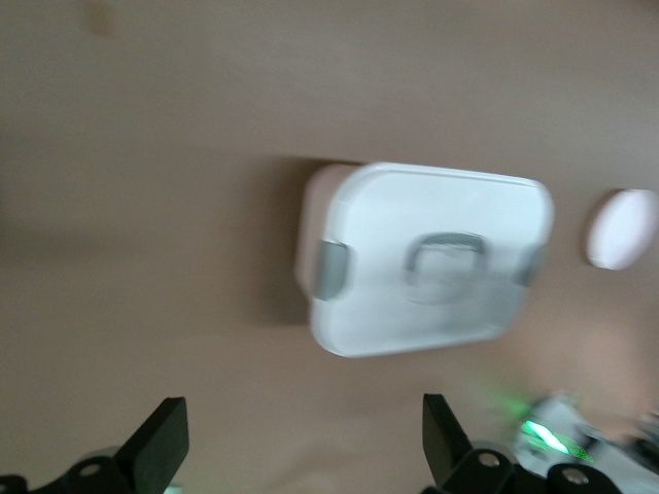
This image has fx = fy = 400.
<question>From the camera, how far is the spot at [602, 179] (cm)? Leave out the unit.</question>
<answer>81.2</answer>
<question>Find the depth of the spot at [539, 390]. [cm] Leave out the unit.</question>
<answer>101.0</answer>
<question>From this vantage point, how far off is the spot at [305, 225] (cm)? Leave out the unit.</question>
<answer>53.7</answer>
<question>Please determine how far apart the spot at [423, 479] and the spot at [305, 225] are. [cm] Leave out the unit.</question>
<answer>73.9</answer>
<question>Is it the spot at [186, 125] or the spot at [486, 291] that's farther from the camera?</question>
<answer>spot at [486, 291]</answer>
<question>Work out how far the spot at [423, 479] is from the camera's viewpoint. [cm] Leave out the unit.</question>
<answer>93.3</answer>
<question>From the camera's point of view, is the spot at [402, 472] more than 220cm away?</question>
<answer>no</answer>
